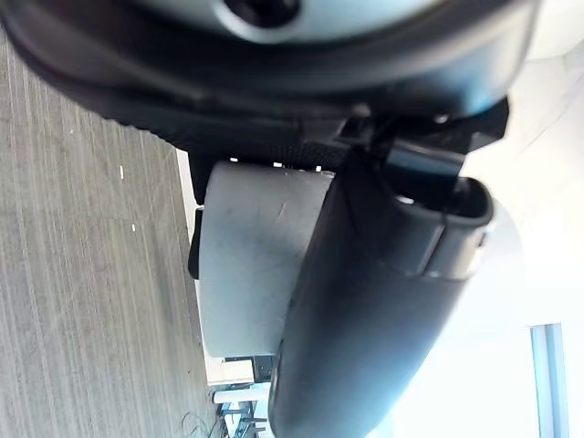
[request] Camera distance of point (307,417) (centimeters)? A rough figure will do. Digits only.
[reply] 8
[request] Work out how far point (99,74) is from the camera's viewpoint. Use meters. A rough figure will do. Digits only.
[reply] 0.05
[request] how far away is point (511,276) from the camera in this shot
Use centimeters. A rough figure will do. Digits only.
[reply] 11
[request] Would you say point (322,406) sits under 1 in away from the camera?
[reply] Nope.
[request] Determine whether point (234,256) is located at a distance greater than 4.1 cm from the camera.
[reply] Yep.
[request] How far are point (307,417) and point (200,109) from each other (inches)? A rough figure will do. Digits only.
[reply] 4
